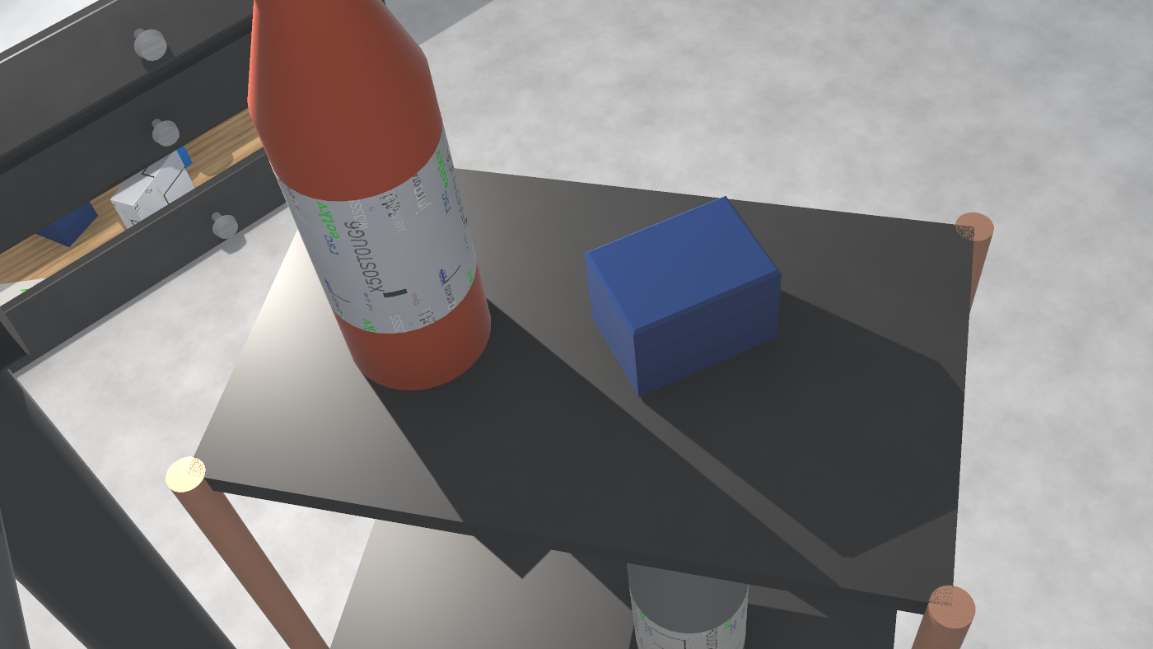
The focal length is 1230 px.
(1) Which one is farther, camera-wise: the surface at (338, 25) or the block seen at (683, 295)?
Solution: block seen at (683, 295)
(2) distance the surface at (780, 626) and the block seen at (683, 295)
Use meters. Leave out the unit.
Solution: 0.26
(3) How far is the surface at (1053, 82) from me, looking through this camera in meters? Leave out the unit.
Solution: 1.45
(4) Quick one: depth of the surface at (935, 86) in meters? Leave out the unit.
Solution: 1.46
